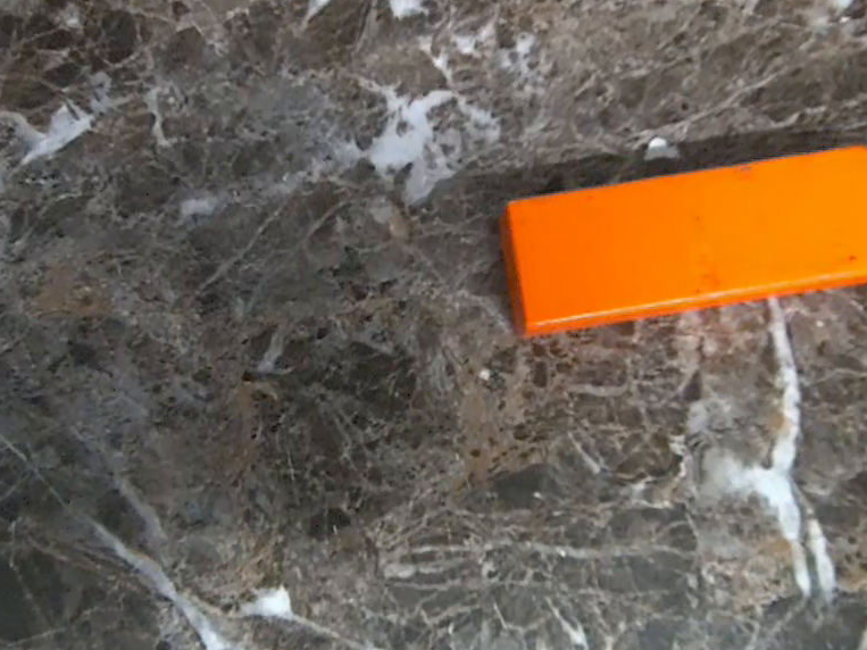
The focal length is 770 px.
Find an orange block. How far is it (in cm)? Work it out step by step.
Pixel: (667, 244)
Edge pixels: (691, 173), (712, 305)
Apparent size = √((712 - 691)² + (305 - 173)²) = 134 px
True size ≈ 2.9 cm
Depth = focal length · true size / apparent size = 770 · 2.9 / 134 = 16.7 cm
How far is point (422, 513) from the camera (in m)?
0.18
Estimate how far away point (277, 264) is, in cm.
19.2
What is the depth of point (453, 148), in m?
0.20
